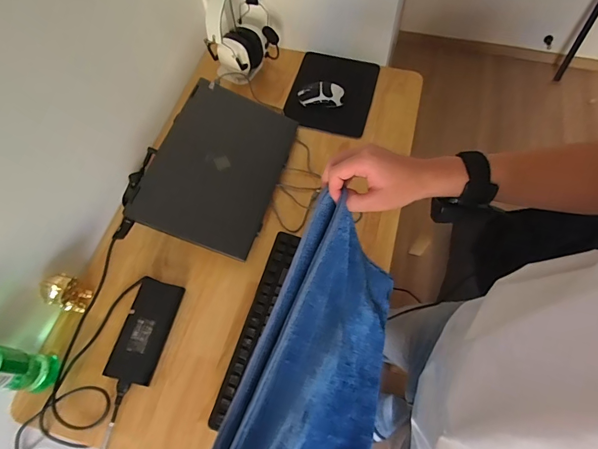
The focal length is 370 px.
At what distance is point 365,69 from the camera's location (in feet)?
3.334

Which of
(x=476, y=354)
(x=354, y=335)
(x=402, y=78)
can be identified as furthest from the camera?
(x=402, y=78)

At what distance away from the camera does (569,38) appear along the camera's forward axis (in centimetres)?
211.7

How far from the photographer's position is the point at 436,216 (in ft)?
1.545

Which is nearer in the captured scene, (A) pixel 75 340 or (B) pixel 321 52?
(A) pixel 75 340

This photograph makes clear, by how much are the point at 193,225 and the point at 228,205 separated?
8.6cm

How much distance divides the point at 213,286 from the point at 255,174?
259mm

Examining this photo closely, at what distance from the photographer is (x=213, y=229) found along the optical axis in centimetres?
74.3

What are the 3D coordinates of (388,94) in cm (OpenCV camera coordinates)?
(23.2, -33.7, 96.1)

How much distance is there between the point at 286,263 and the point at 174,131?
1.195 ft

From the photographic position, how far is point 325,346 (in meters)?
0.515

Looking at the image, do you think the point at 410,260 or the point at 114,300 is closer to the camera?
the point at 114,300

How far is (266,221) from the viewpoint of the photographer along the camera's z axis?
2.628ft

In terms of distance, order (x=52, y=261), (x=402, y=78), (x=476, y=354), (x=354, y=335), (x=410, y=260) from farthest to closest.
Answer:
(x=410, y=260) > (x=402, y=78) > (x=52, y=261) > (x=354, y=335) > (x=476, y=354)

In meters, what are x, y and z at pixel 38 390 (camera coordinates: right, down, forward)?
(-0.444, 0.284, 0.655)

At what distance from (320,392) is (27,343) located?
52.9 centimetres

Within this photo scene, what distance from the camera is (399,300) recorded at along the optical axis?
3.369 ft

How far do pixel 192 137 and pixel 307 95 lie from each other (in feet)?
1.007

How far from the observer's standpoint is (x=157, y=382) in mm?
674

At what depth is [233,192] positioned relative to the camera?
2.613 ft

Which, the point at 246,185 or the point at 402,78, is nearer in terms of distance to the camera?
the point at 246,185

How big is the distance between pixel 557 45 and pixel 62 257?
263.5cm

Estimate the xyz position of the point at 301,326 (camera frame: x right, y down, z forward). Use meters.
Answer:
(0.003, 0.118, 0.436)
